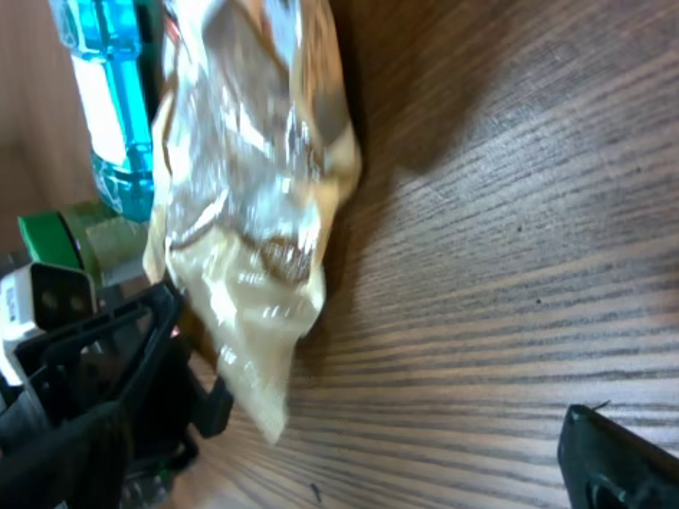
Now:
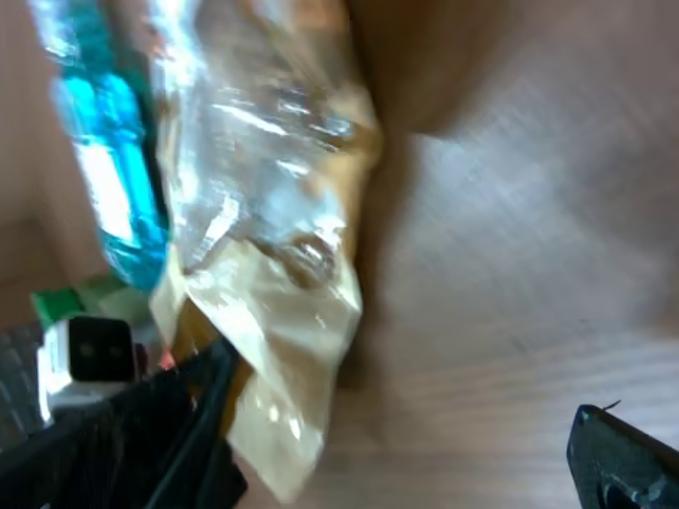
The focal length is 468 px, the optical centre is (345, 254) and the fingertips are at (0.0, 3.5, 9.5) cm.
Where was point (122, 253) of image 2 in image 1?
[115, 180]
